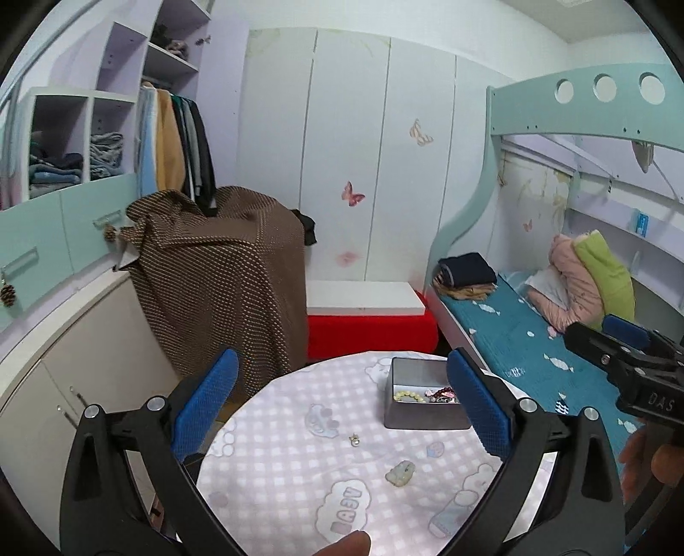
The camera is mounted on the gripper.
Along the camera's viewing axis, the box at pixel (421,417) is 32 cm out.
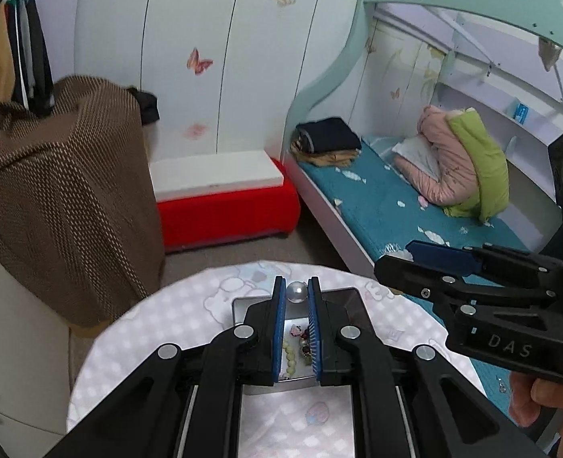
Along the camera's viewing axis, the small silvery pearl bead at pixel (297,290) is 13 cm out.
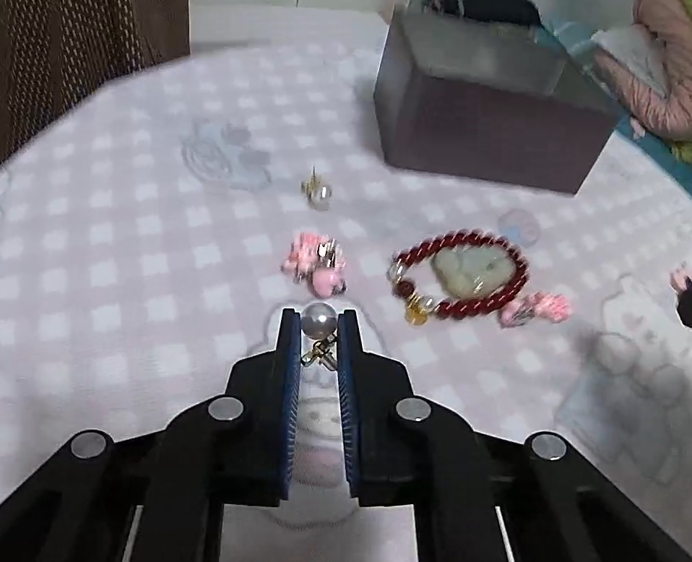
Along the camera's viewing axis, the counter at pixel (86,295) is 17 cm out.
